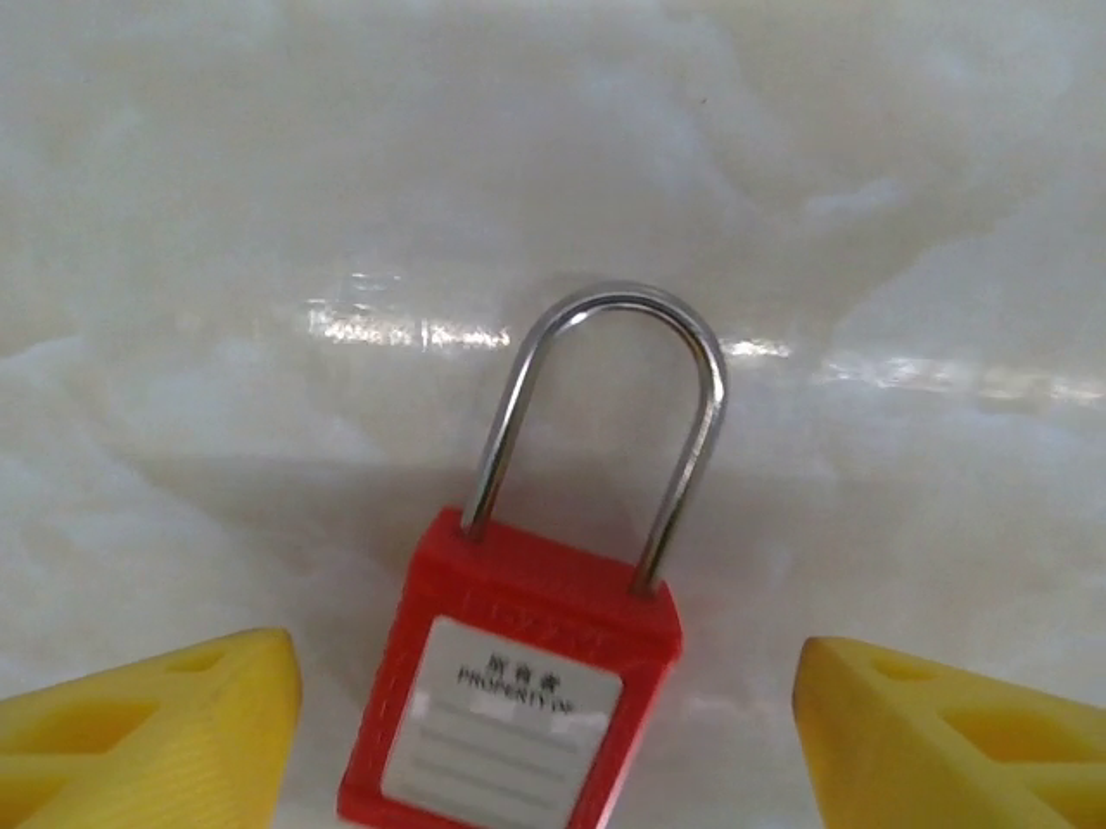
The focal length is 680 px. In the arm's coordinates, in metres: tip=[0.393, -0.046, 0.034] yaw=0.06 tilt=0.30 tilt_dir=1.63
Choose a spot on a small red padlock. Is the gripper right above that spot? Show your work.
Small red padlock: pixel (531, 651)
Going straight down, the gripper lands at: (547, 668)
Error right in the image ≈ -0.003 m
Error up in the image ≈ 0.003 m
Image right, in the arm's axes = (cos(yaw), sin(yaw)) = (cos(0.06), sin(0.06)) = (0.998, 0.060)
Image up, in the arm's axes = (-sin(yaw), cos(yaw)) = (-0.060, 0.998)
Move = error right * image right + error up * image up = -0.003 * (0.998, 0.060) + 0.003 * (-0.060, 0.998) = (-0.003, 0.003) m
New position = tip + move = (0.393, -0.046) + (-0.003, 0.003) = (0.390, -0.043) m
Distance to move = sqrt((-0.003)^2 + 0.003^2) = 0.004 m
Lined up (within 0.02 m)? 0.004 < 0.02, so yes
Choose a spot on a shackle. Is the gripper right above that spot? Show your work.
Shackle: pixel (640, 297)
Going straight down, the gripper lands at: (547, 668)
Error right in the image ≈ 0.013 m
Error up in the image ≈ 0.050 m
Image right, in the arm's axes = (cos(yaw), sin(yaw)) = (cos(0.06), sin(0.06)) = (0.998, 0.060)
Image up, in the arm's axes = (-sin(yaw), cos(yaw)) = (-0.060, 0.998)
Move = error right * image right + error up * image up = 0.013 * (0.998, 0.060) + 0.050 * (-0.060, 0.998) = (0.010, 0.051) m
New position = tip + move = (0.393, -0.046) + (0.010, 0.051) = (0.403, 0.005) m
Distance to move = sqrt(0.010^2 + 0.051^2) = 0.052 m
Lined up (within 0.02 m)? 0.052 >= 0.02, so no
